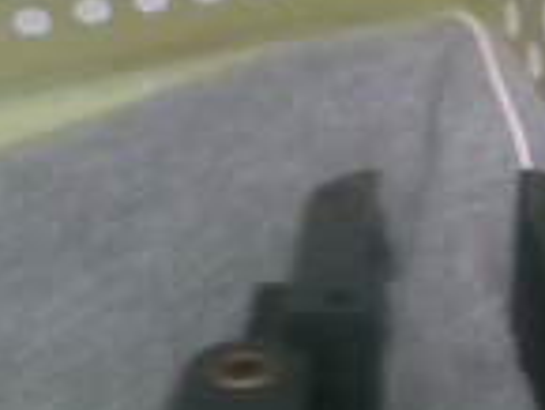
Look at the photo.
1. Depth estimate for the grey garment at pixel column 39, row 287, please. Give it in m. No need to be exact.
0.18
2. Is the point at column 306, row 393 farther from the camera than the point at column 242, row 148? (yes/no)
no
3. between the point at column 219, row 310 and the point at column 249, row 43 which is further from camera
point at column 249, row 43
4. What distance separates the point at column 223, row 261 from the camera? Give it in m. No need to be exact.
0.17
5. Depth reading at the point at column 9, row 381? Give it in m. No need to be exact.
0.17
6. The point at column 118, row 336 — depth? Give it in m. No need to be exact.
0.17
